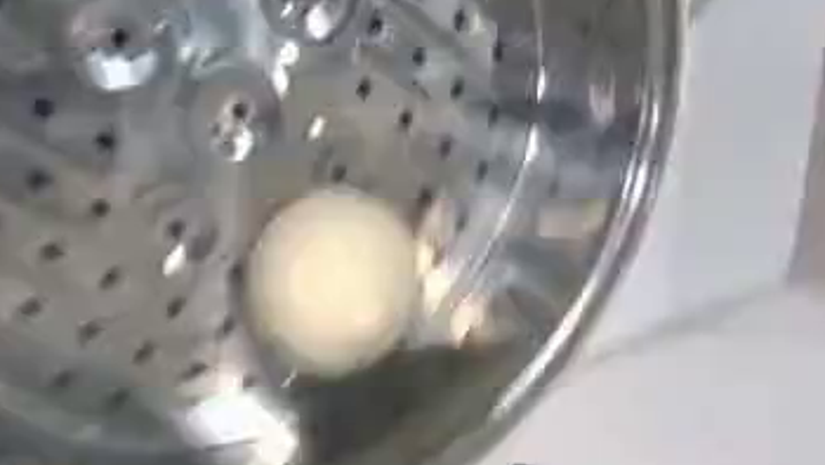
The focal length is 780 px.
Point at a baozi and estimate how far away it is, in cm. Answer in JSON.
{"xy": [331, 279], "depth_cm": 30.7}
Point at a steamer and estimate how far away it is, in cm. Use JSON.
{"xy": [36, 142], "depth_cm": 26.8}
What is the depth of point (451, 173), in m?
0.342
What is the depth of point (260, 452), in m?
0.321
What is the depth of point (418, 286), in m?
0.327
